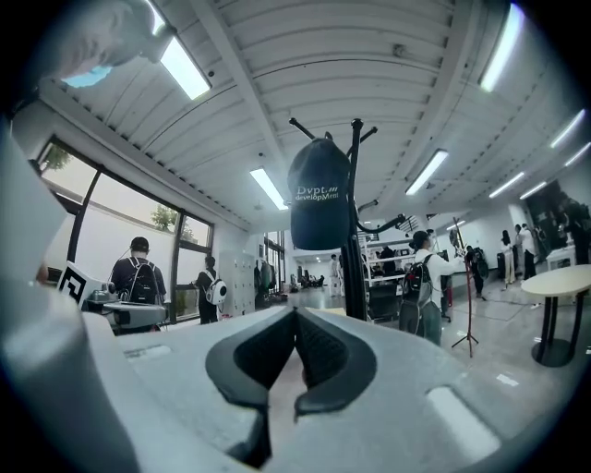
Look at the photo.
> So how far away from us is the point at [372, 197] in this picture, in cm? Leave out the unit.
297.3
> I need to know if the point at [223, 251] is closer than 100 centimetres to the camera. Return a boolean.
False
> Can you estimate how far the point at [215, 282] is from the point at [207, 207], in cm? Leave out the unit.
153.5
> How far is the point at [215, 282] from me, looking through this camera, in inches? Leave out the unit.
87.5
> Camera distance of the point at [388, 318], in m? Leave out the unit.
2.087
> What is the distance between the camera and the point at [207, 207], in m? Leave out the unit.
2.565
